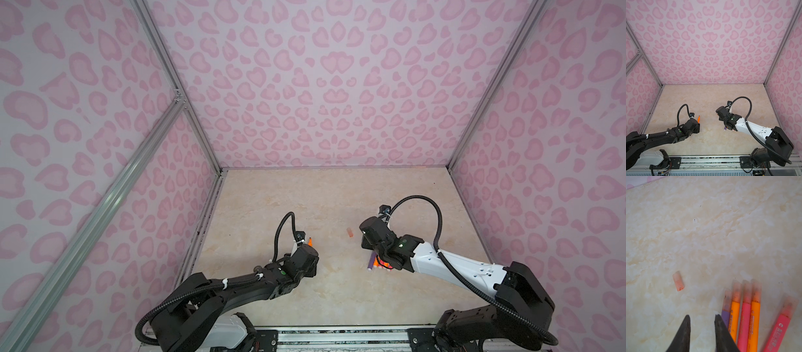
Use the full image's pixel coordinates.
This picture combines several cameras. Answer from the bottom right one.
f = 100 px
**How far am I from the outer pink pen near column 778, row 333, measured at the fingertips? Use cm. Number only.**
15.3

